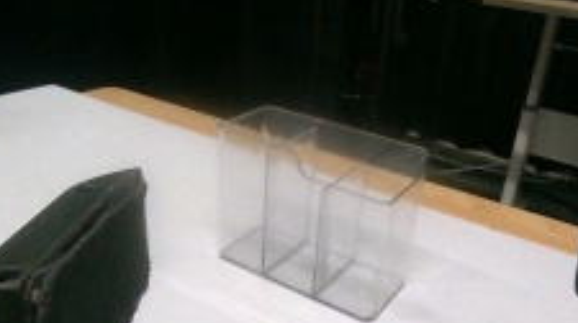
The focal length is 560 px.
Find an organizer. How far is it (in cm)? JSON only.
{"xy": [283, 208], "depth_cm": 35.5}
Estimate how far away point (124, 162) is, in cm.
53.8
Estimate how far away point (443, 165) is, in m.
2.14
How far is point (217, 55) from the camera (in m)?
1.53
